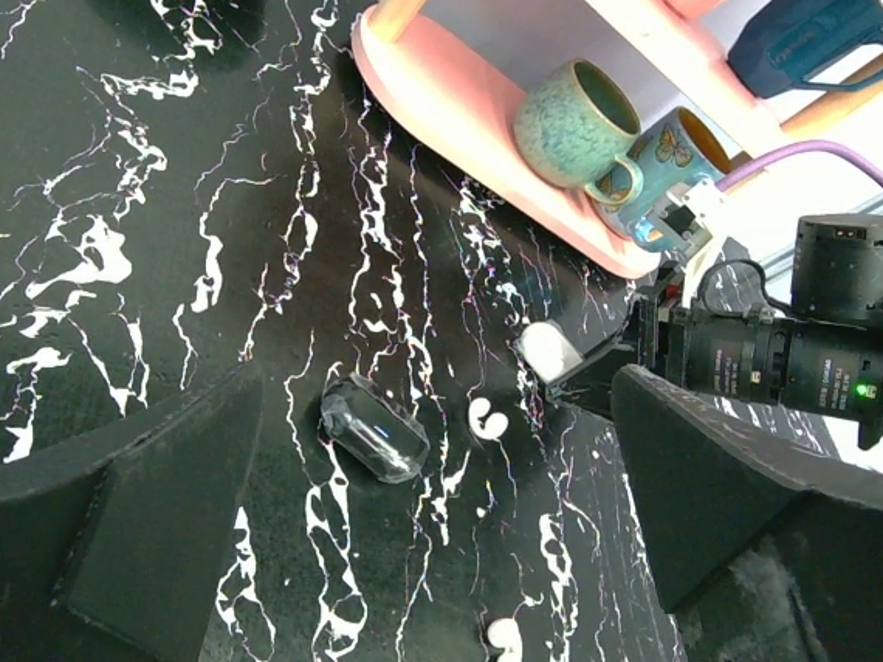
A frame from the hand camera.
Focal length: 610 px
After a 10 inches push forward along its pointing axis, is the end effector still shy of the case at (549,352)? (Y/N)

N

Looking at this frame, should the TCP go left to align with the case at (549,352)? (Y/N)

N

